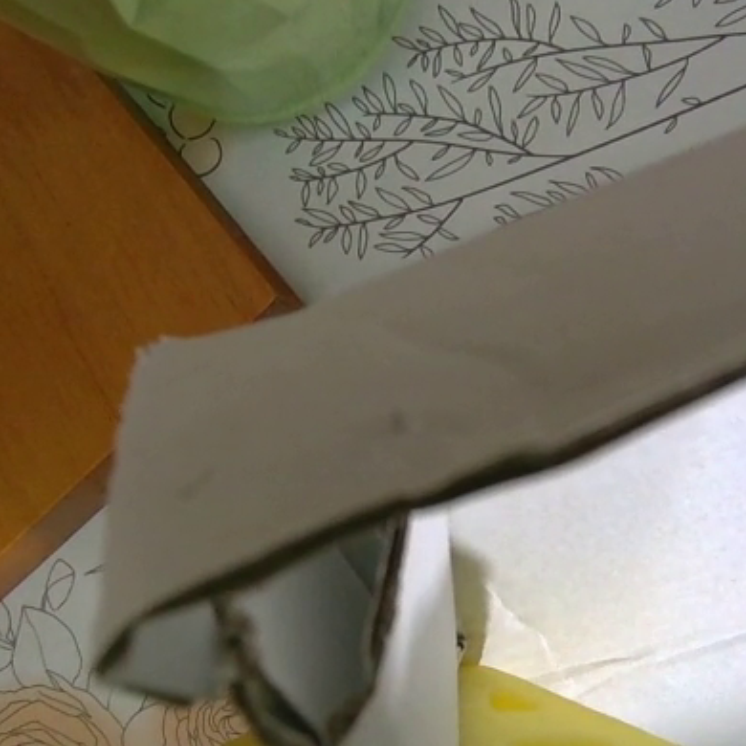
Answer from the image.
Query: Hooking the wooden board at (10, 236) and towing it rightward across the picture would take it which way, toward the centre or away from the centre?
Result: toward the centre
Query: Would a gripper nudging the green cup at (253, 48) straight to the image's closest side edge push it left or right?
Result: left
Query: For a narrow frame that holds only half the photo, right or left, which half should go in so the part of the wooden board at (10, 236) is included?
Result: left
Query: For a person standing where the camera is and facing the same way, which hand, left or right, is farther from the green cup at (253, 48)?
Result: right
